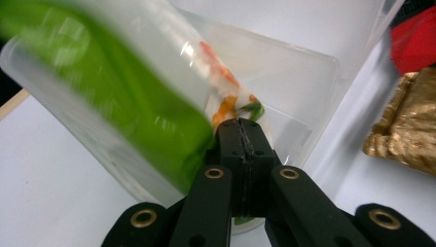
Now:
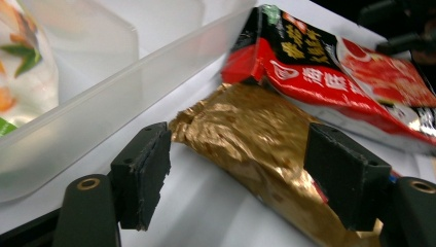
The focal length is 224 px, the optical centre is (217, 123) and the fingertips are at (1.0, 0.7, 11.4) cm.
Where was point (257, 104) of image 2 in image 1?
out of view
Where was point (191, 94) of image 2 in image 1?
[360, 92]
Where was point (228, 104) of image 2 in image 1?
[431, 103]
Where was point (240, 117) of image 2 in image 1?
out of view
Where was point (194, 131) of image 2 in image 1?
[399, 143]
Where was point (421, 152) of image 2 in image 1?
out of view
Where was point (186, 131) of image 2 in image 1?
[387, 144]
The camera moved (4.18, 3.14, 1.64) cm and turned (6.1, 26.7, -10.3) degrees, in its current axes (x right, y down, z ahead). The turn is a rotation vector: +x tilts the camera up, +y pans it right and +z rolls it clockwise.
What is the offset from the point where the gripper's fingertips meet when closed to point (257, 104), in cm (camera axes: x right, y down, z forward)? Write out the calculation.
Same point in image 1: out of view, so can't triangulate
Depth by eye ≈ 15.0 cm
Right of the camera = (x - centre x) × depth / focal length = (257 - 217) × 15.0 / 224 = 2.7 cm
Down from the camera = (y - centre y) × depth / focal length = (104 - 123) × 15.0 / 224 = -1.3 cm
Offset = (right, down, depth) - fingertips = (2.7, -1.3, 15.0) - (1.0, 0.7, 11.4) = (1.7, -2.0, 3.6) cm
Would the fingertips close on that exact spot? no
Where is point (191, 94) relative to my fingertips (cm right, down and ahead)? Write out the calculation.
Same point in image 1: (360, 92)
Lens distortion: small
Without the rotation = (360, 92) rotated by (-6.1, -26.7, 10.3) degrees = (241, 133)
Shift in x = 241 - 191 = 50 px
Pixels from centre = 241 - 217 = 24 px
Depth = (focal length × move right - pixels from centre × move ahead) / shift = (224 × 4.18 - 24 × 1.64) / 50 = (936.32 - 39.36) / 50 = 896.96 / 50 = 17.9 cm
Right of the camera = (x - centre x) × depth / focal length = (191 - 217) × 17.9 / 224 = -2.1 cm
Down from the camera = (y - centre y) × depth / focal length = (94 - 123) × 17.9 / 224 = -2.3 cm
Offset = (right, down, depth) - fingertips = (-2.1, -2.3, 17.9) - (1.0, 0.7, 11.4) = (-3.1, -3.0, 6.5) cm
Would the fingertips close on that exact spot? no
